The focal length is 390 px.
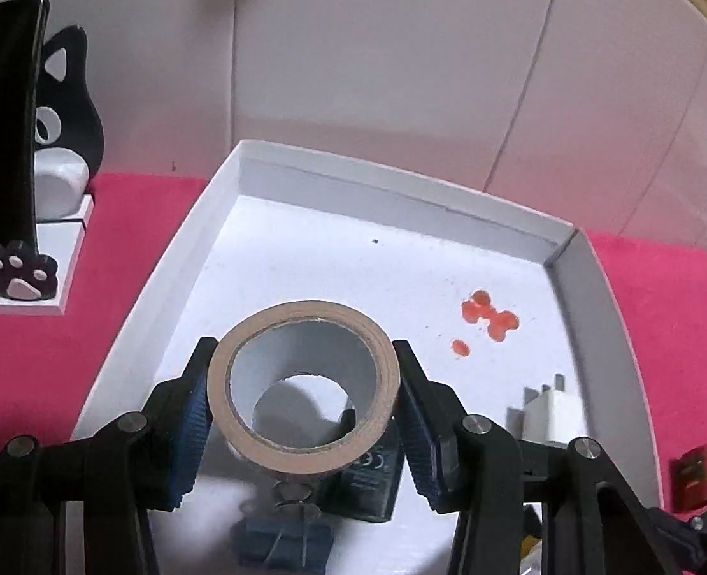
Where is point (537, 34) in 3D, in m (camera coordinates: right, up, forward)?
(0.130, 0.162, 0.201)

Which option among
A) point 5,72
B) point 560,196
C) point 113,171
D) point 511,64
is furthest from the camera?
point 560,196

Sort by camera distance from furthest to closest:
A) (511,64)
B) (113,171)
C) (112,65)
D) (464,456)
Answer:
1. (113,171)
2. (511,64)
3. (112,65)
4. (464,456)

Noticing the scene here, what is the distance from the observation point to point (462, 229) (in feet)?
0.872

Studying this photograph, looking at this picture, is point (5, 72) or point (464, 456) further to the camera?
point (5, 72)

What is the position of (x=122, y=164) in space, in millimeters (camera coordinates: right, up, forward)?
(-165, 88, 237)

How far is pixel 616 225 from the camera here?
33.9cm

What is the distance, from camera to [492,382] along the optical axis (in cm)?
20.4

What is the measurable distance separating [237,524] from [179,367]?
7.8cm

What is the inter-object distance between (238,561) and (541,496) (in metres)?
0.115

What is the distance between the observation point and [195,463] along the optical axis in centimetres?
8.2

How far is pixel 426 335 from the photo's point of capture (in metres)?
0.215

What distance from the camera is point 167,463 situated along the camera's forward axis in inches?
2.72

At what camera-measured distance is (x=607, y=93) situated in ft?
0.766

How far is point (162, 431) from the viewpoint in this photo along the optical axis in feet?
0.240

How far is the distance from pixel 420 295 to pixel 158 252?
0.158 m

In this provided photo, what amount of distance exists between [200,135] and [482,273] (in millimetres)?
212

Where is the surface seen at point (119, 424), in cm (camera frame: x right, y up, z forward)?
(-5.0, -3.1, 7.2)

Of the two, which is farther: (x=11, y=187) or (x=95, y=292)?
(x=95, y=292)

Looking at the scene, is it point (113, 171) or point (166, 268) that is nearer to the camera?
point (166, 268)

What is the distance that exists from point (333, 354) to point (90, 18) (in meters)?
0.237

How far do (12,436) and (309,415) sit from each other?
0.468 ft

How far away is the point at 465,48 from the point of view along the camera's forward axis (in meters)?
0.208
